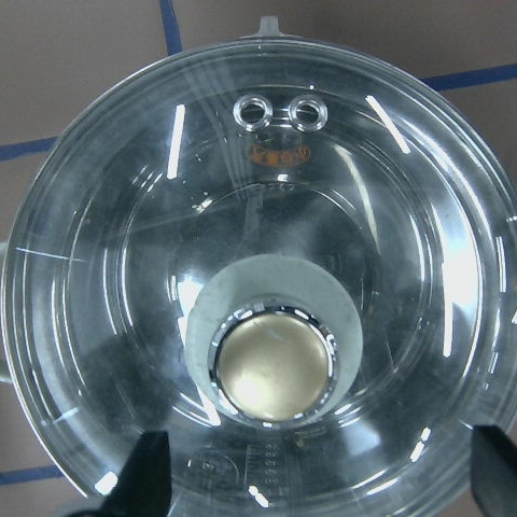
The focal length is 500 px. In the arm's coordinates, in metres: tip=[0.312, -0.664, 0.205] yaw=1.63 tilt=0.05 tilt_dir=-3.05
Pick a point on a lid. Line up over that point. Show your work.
Lid: pixel (135, 228)
Where the gripper would land: (314, 423)
Gap right in the image ≈ -0.086 m
Gap up in the image ≈ 0.068 m
Image right, in the arm's axes = (cos(yaw), sin(yaw)) = (cos(1.63), sin(1.63)) = (-0.059, 0.998)
Image up, in the arm's axes = (-sin(yaw), cos(yaw)) = (-0.998, -0.059)
Move = gap right × image right + gap up × image up = -0.086 × (-0.059, 0.998) + 0.068 × (-0.998, -0.059) = (-0.063, -0.090) m
New position = tip + move = (0.312, -0.664) + (-0.063, -0.090) = (0.249, -0.754) m
Length of the move = √((-0.063)² + (-0.090)²) = 0.110 m
Lined up before the move (within 0.02 m)? 0.110 ≥ 0.02, so no
